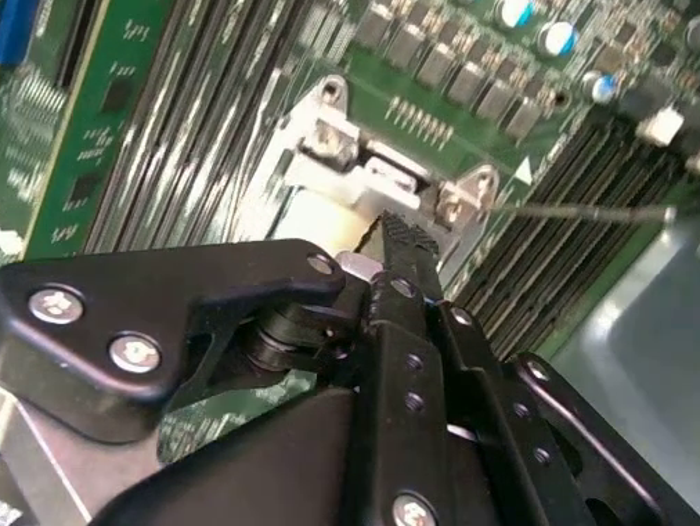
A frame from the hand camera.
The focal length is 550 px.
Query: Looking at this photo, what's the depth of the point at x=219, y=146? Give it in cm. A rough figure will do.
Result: 17 cm
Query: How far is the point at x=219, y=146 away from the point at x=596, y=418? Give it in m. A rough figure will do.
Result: 0.13 m
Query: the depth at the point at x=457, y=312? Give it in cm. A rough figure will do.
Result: 13 cm
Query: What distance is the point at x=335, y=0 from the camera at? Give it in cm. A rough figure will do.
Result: 16 cm
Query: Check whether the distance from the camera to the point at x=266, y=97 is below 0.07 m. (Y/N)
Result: N
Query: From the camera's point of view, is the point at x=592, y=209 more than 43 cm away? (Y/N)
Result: N
